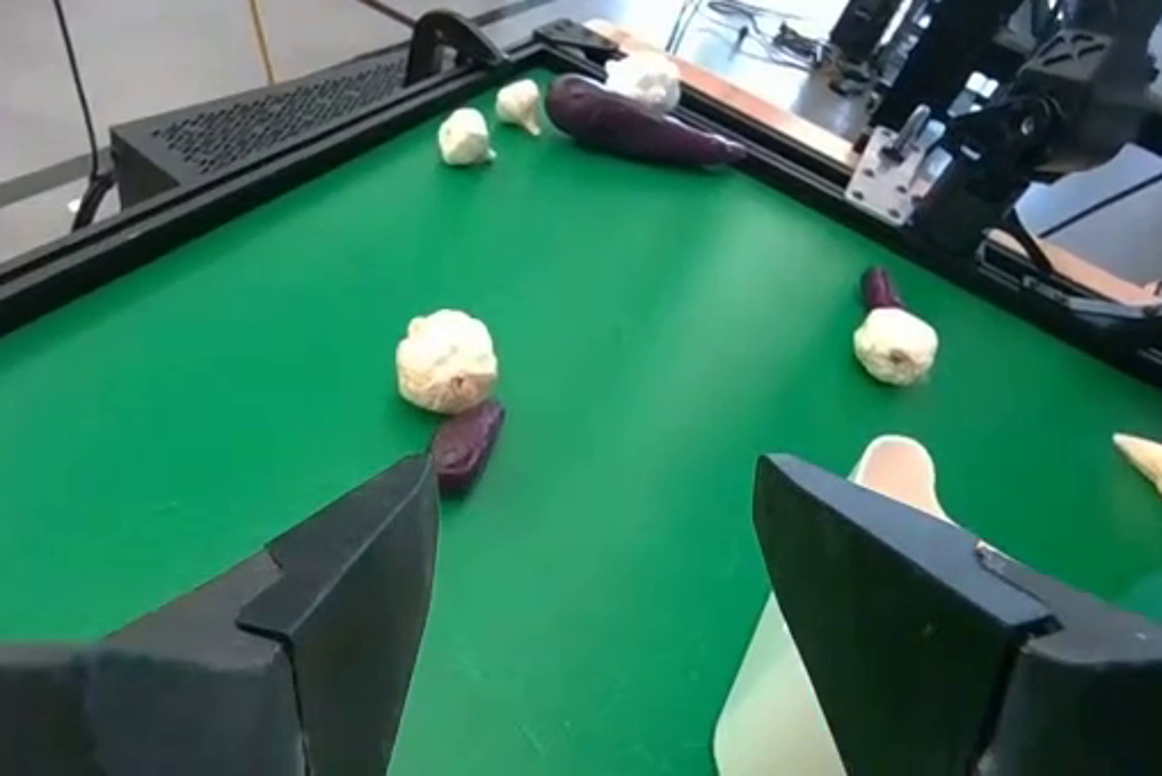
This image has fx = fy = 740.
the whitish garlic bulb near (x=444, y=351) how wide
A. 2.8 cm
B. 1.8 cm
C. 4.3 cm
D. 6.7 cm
C
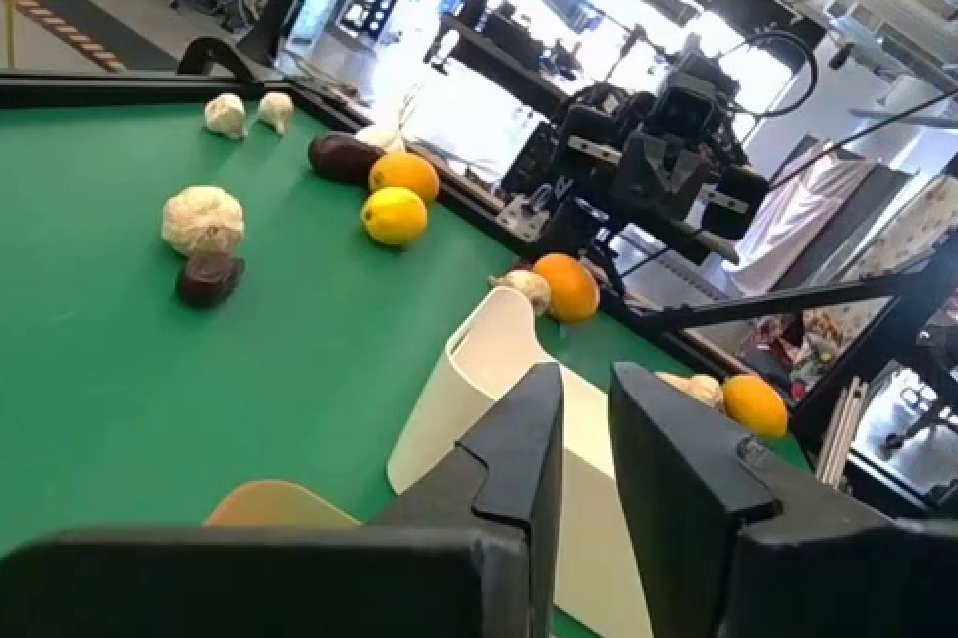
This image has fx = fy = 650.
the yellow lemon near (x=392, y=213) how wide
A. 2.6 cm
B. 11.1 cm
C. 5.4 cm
C
